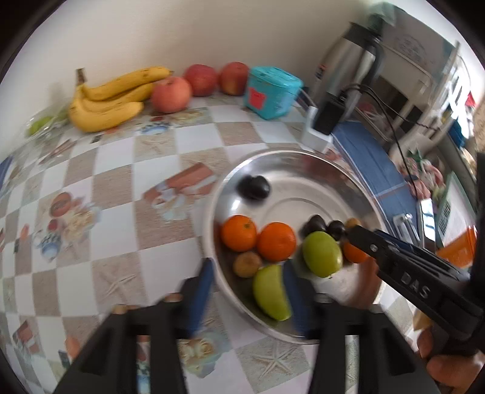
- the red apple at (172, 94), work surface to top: 2 inches
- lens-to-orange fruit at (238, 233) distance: 7 inches
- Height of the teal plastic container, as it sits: 3 inches
